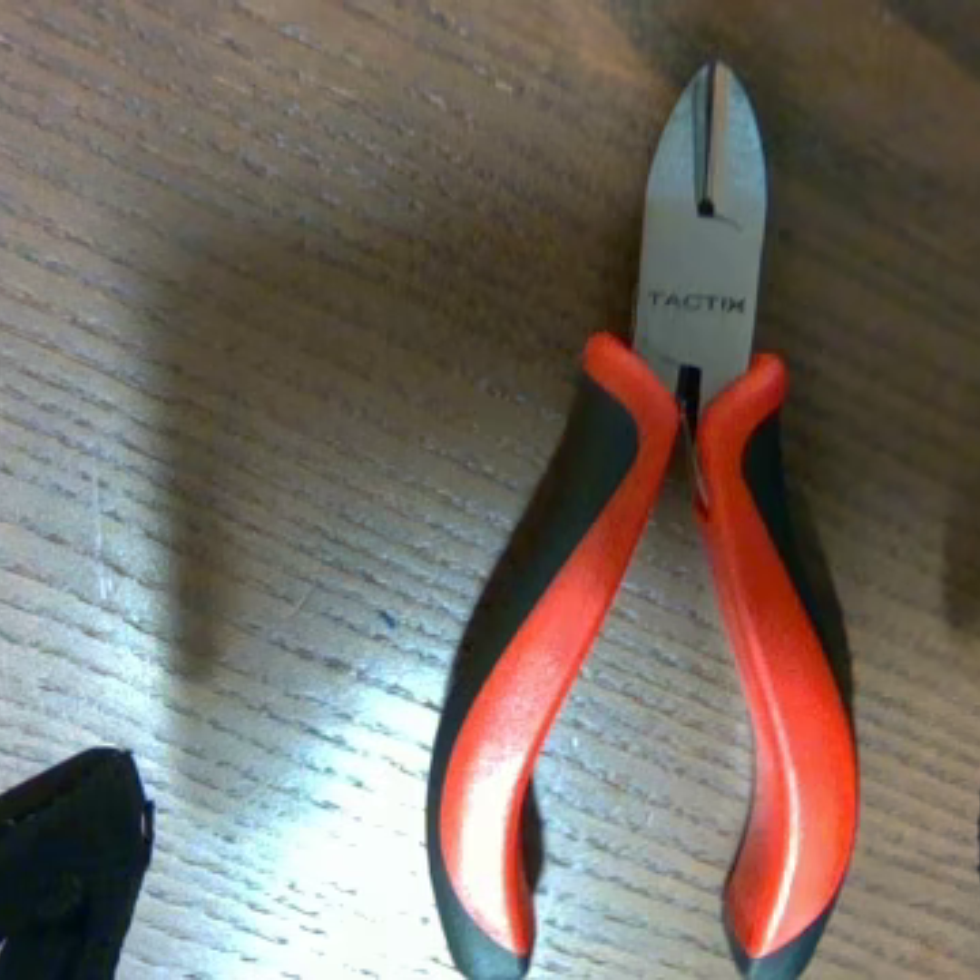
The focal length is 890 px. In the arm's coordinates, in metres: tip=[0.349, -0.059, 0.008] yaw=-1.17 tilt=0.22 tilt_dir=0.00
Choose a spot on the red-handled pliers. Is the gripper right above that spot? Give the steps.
Red-handled pliers: at (684, 368)
Spot straight below the gripper: (554, 768)
Gap right in the picture ≈ 0.014 m
Gap up in the picture ≈ 0.045 m
Picture right, in the arm's axes = (cos(yaw), sin(yaw)) = (cos(-1.17), sin(-1.17)) = (0.390, -0.921)
Picture up, in the arm's axes = (-sin(yaw), cos(yaw)) = (0.921, 0.390)
Move = gap right × picture right + gap up × picture up = 0.014 × (0.390, -0.921) + 0.045 × (0.921, 0.390) = (0.047, 0.005) m
Target = tip + move = (0.349, -0.059) + (0.047, 0.005) = (0.396, -0.054) m
Distance to move = √(0.047² + 0.005²) = 0.047 m
Lined up (within 0.02 m)? 0.047 ≥ 0.02, so no
